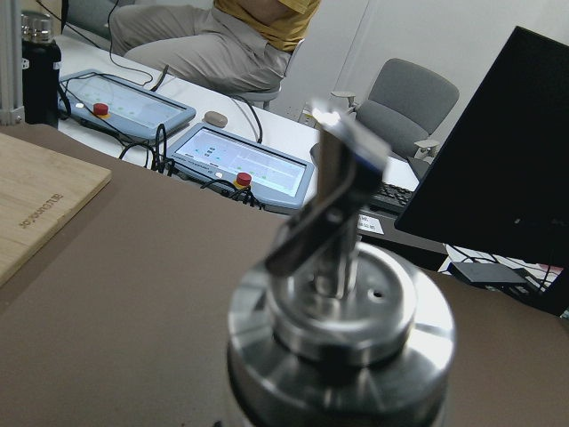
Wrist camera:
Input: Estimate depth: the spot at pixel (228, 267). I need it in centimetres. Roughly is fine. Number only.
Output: 50
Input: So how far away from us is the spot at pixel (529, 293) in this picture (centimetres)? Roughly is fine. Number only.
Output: 75
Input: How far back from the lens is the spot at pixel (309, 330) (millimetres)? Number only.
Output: 157
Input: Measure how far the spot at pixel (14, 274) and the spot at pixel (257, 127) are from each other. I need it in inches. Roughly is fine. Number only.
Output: 32
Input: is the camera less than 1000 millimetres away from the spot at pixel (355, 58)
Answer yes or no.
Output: no
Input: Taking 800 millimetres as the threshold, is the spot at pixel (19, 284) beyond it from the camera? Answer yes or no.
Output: no
